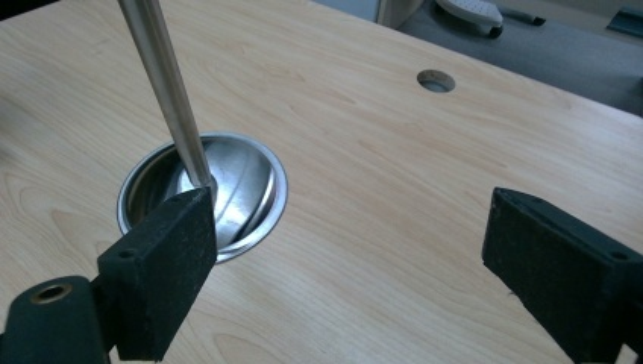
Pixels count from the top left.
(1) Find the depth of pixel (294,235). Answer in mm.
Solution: Depth: 276 millimetres.
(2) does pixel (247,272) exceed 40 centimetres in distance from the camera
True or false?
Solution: false
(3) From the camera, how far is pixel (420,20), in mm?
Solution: Around 1794 millimetres.
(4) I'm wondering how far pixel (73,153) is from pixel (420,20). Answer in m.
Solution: About 1.88 metres.
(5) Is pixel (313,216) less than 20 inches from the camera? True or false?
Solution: true
